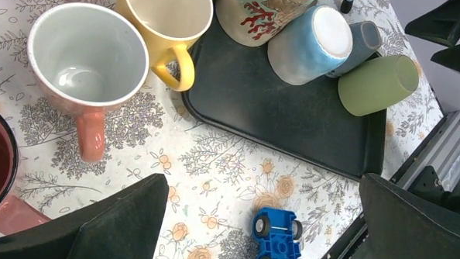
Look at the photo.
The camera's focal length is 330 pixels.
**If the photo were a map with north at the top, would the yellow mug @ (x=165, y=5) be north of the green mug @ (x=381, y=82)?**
yes

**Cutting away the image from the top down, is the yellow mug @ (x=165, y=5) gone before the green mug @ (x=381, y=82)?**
yes

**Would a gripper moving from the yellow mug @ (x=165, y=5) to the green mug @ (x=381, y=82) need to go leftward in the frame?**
no

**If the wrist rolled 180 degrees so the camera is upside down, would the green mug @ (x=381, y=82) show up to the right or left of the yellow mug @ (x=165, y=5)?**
left

